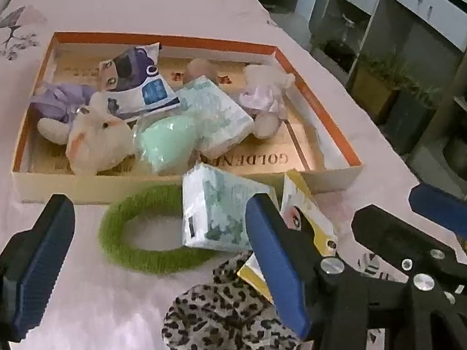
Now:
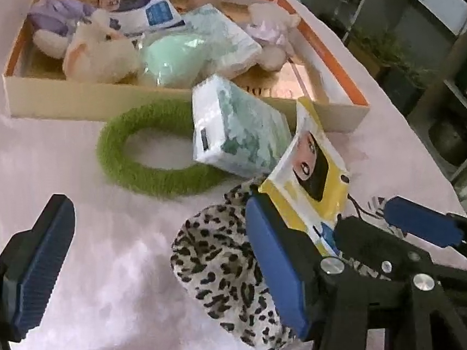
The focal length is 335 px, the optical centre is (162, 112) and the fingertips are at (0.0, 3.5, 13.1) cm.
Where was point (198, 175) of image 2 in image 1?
[188, 255]
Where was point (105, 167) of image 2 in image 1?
[106, 249]
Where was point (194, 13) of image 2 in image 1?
[188, 88]
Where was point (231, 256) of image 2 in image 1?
[212, 330]
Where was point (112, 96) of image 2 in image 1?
[110, 184]
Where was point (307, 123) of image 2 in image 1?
[293, 198]
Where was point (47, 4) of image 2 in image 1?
[48, 91]
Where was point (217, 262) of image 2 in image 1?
[200, 336]
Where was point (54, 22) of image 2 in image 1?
[55, 110]
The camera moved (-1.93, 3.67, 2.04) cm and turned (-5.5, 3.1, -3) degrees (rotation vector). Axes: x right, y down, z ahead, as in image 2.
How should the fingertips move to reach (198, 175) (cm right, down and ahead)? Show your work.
In image 1: (188, 255)
Lens distortion: too large to triangulate
Depth by eye ≈ 19.0 cm
Right of the camera = (x - centre x) · depth / focal length = (198 - 162) · 19.0 / 335 = 2.0 cm
Down from the camera = (y - centre y) · depth / focal length = (175 - 112) · 19.0 / 335 = 3.6 cm
From the fingertips = (right, down, depth) - fingertips = (2.0, 3.6, 19.0) - (0.0, 3.5, 13.1) = (2.0, 0.1, 5.9) cm
Would closing now pinch that exact spot? no
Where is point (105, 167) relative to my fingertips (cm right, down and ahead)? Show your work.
In image 1: (106, 249)
Lens distortion: too large to triangulate
Depth by eye ≈ 18.6 cm
Right of the camera = (x - centre x) · depth / focal length = (105 - 162) · 18.6 / 335 = -3.2 cm
Down from the camera = (y - centre y) · depth / focal length = (167 - 112) · 18.6 / 335 = 3.1 cm
From the fingertips = (right, down, depth) - fingertips = (-3.2, 3.1, 18.6) - (0.0, 3.5, 13.1) = (-3.2, -0.4, 5.5) cm
Would closing now pinch that exact spot? no
